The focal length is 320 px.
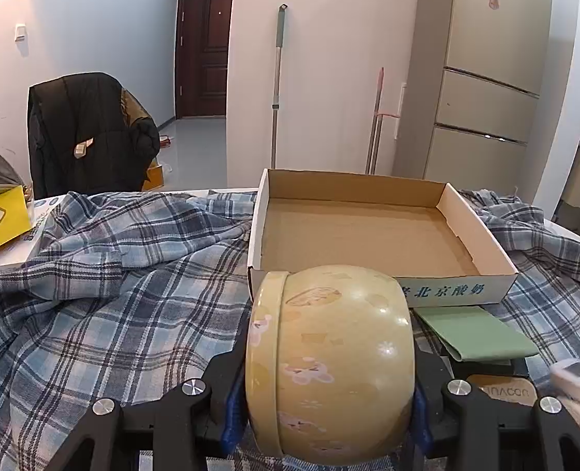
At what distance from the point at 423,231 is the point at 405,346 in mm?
303

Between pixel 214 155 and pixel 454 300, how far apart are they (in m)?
2.73

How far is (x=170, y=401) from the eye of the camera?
0.07m

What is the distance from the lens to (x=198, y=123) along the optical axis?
12.366 ft

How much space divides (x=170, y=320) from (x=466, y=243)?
313mm

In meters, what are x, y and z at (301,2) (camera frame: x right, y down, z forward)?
(0.021, -1.156, 1.274)

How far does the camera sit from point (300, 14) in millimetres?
1307

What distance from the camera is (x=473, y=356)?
161 mm

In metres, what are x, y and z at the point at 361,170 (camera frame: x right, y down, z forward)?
(0.396, -0.371, 1.736)

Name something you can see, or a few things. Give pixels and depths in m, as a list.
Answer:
- round yellow tin (329, 361): 0.075 m
- cardboard box (479, 231): 0.300 m

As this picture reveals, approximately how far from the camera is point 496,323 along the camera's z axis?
0.683ft

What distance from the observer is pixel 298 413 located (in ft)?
0.24

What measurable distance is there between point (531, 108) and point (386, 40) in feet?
2.60

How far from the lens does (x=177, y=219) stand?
328 millimetres

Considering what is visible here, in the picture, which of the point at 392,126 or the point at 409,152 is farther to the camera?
the point at 392,126

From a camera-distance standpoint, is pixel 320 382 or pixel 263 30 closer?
pixel 320 382

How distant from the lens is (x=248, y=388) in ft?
0.25

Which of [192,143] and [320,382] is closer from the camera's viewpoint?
[320,382]
